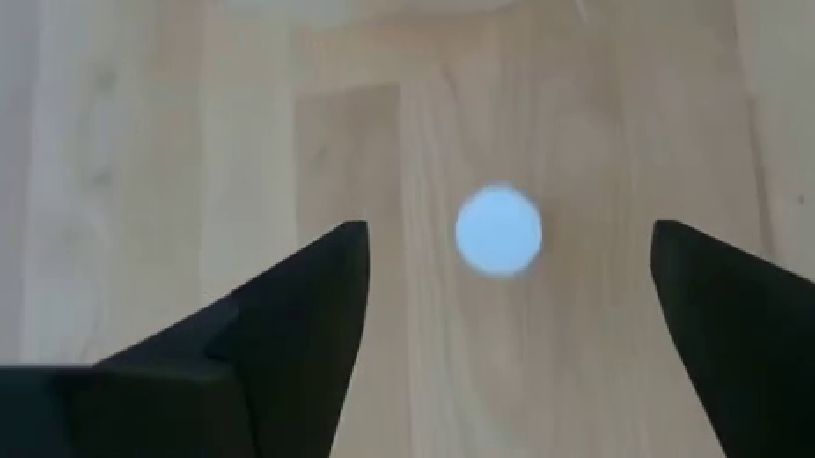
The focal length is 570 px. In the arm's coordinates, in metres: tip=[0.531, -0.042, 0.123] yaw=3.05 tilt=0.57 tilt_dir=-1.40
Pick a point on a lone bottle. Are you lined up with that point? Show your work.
Lone bottle: at (500, 231)
Going straight down, the gripper lands at: (530, 255)
Gap right in the picture: about -0.009 m
Gap up in the picture: about 0.006 m
Picture right, in the arm's axes = (cos(yaw), sin(yaw)) = (cos(3.05), sin(3.05)) = (-0.996, 0.091)
Picture up, in the arm's axes = (-sin(yaw), cos(yaw)) = (-0.091, -0.996)
Move = gap right * picture right + gap up * picture up = -0.009 * (-0.996, 0.091) + 0.006 * (-0.091, -0.996) = (0.008, -0.007) m
Goal = tip + move = (0.531, -0.042) + (0.008, -0.007) = (0.539, -0.049) m
Length of the move = sqrt(0.008^2 + (-0.007)^2) = 0.011 m
Lined up (within 0.02 m)? 0.011 < 0.02, so yes
